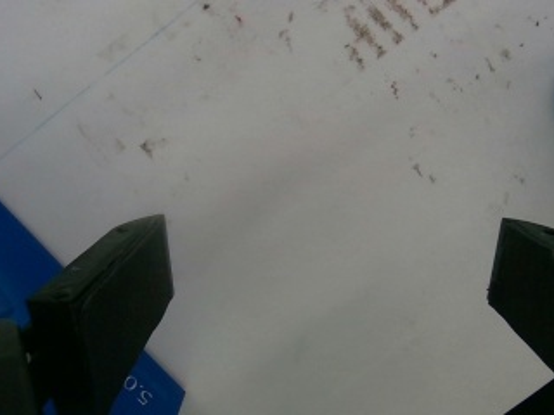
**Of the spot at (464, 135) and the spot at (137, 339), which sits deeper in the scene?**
spot at (464, 135)

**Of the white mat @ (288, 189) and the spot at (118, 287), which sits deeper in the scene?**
white mat @ (288, 189)

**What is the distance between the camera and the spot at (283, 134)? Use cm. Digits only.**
19.7

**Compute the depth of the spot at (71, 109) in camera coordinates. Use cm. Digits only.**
19.1

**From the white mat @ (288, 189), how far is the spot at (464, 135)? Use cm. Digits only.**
10.1

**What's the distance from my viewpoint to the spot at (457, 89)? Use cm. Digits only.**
19.6

